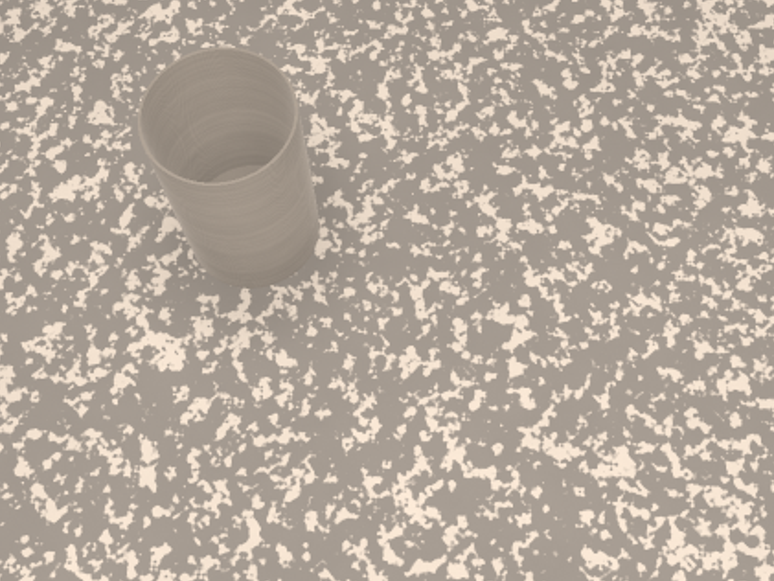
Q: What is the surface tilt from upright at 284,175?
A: 0 deg
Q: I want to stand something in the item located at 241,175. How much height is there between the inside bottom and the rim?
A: 9.2 cm
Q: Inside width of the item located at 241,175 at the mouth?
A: 5.7 cm
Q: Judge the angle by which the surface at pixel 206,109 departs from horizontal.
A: 90 deg
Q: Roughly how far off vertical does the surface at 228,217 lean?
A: 0 deg
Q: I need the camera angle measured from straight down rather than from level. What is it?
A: 22 deg
